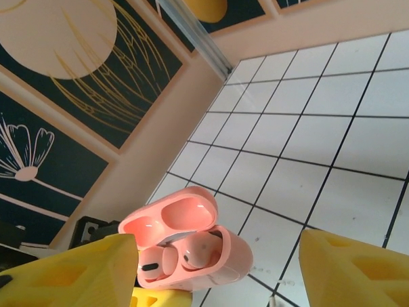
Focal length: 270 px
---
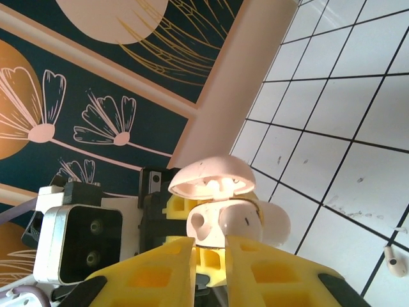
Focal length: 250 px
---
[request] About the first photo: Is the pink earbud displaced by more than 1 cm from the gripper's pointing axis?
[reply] Yep
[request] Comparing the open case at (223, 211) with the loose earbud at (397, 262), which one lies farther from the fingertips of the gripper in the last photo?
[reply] The loose earbud
